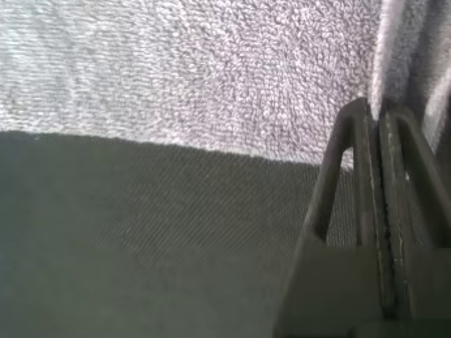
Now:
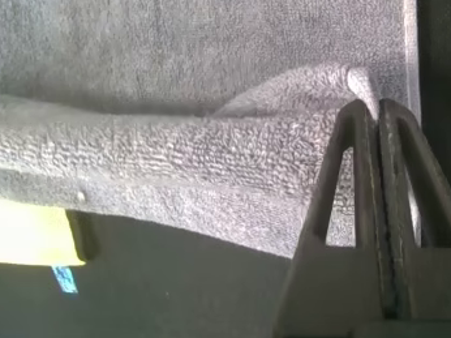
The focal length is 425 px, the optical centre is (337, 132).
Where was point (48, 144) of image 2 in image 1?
out of view
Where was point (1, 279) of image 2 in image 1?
out of view
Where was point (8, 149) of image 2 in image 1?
out of view
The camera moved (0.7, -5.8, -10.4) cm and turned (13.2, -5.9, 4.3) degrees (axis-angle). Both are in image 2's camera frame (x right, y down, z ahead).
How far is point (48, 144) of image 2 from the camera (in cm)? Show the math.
Match in image 1: out of view, so can't triangulate
Estimated depth: about 23.0 cm
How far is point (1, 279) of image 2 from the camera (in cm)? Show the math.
Match in image 1: out of view, so can't triangulate
Estimated depth: about 37.2 cm
